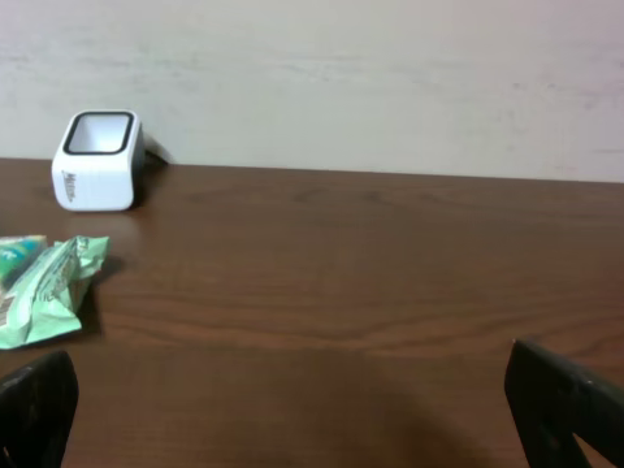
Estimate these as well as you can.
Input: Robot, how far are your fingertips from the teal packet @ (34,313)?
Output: approx 271 mm
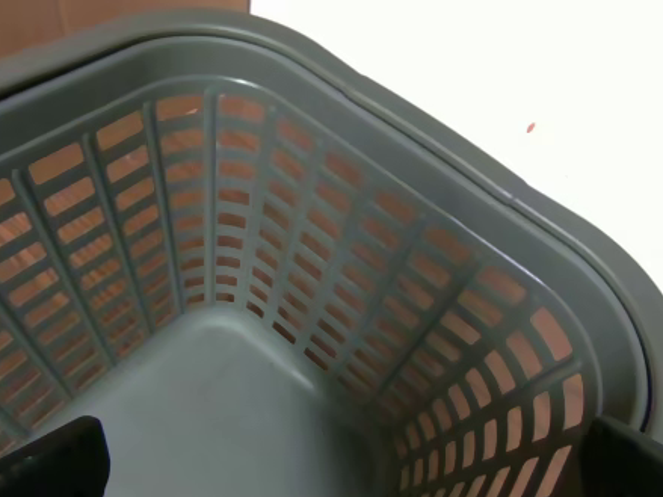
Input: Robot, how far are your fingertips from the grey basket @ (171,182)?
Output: approx 230 mm
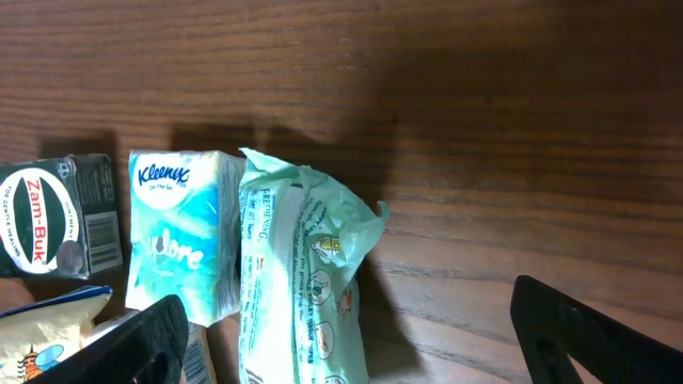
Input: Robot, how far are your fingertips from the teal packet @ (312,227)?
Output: approx 35 mm
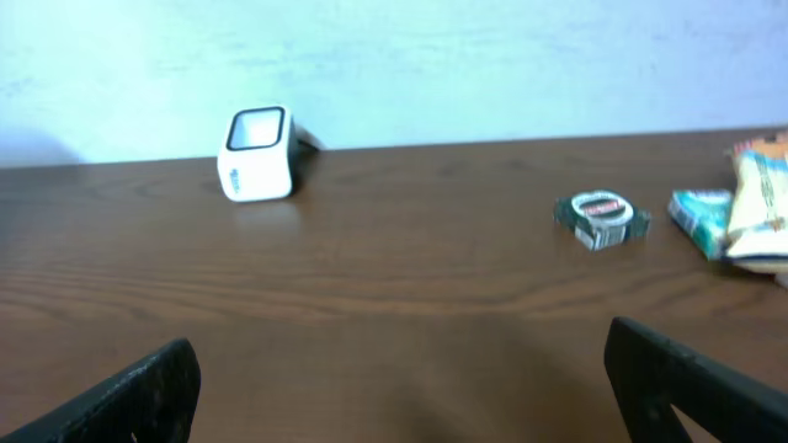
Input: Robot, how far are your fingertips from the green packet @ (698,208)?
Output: approx 398 mm
